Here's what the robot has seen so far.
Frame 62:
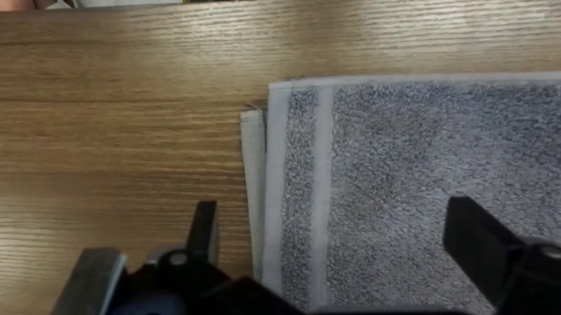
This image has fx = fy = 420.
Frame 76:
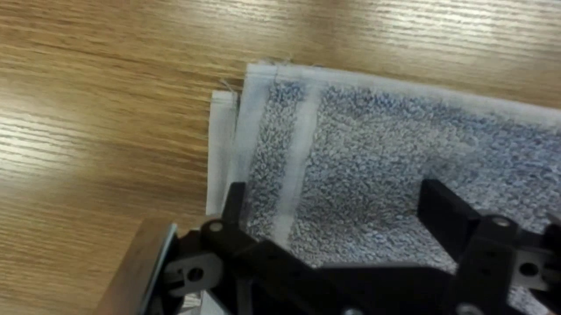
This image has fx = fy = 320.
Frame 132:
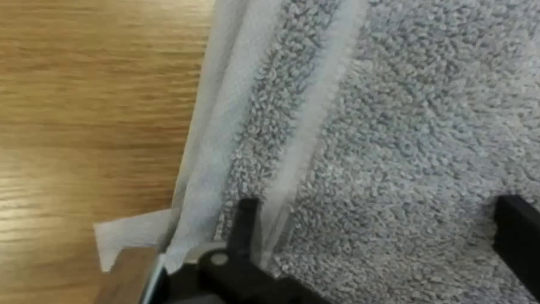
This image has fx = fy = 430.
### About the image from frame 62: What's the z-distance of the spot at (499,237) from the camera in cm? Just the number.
13.0

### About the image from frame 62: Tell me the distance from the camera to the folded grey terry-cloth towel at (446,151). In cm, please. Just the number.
25.3

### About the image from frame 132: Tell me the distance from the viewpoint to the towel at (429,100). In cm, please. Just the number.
15.5

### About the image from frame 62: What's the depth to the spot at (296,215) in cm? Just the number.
26.3

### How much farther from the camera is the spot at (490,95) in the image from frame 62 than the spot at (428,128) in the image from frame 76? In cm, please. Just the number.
8.0

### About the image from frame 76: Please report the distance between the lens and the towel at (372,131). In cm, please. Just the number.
17.0

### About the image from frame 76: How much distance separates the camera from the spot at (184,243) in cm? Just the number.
11.3

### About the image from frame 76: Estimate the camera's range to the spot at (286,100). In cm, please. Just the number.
17.0

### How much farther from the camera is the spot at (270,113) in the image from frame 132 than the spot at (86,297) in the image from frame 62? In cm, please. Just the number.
6.4

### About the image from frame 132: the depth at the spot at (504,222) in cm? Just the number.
14.6

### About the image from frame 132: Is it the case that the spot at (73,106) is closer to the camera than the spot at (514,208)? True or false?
false

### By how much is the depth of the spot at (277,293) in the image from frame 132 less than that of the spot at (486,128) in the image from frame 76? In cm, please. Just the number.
7.3

